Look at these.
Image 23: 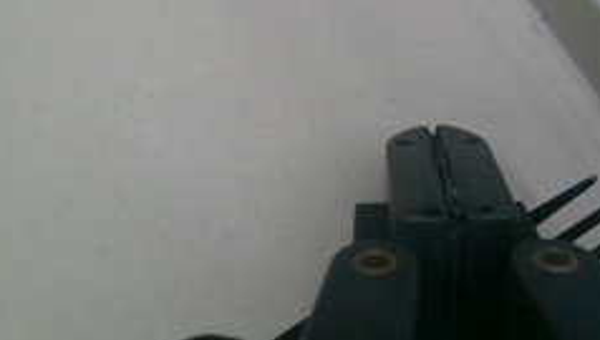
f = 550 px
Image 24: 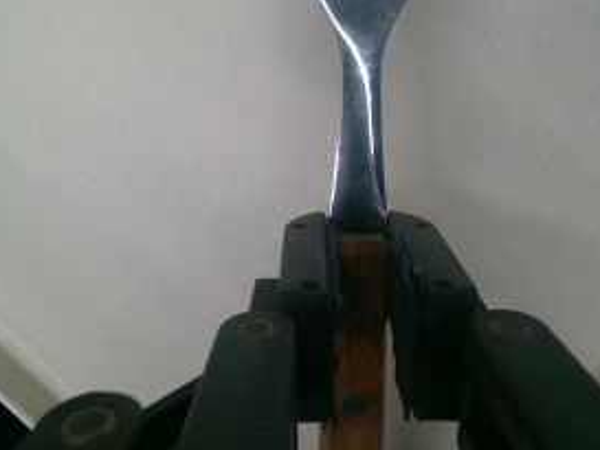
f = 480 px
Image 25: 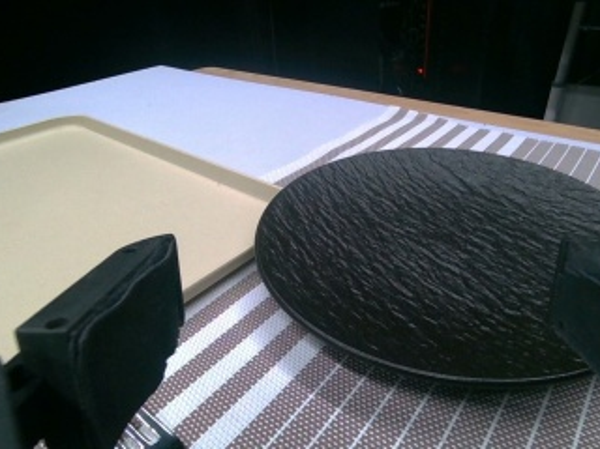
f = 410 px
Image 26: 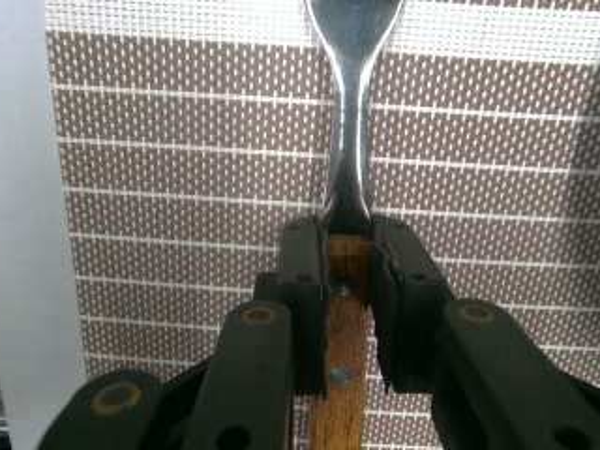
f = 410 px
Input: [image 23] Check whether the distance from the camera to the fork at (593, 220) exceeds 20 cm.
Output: No.
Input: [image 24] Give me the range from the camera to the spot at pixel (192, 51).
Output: I'd estimate 14.1 cm.
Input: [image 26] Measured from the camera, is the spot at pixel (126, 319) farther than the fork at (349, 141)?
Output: Yes.
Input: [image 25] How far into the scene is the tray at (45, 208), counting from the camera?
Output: About 32.2 cm from the camera.
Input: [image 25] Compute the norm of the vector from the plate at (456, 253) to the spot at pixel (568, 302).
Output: Estimated: 14.4 cm.
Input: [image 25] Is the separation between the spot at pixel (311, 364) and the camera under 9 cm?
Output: No.
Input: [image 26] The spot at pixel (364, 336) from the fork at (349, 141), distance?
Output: Just about 4.5 cm.
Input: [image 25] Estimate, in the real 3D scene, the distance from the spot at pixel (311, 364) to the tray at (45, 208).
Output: Close to 25.4 cm.
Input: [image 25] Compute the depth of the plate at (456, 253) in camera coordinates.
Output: Its depth is about 22.2 cm.
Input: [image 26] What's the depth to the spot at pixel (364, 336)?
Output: Somewhere near 8.6 cm.
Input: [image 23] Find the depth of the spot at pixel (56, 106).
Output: The depth is 12.5 cm.
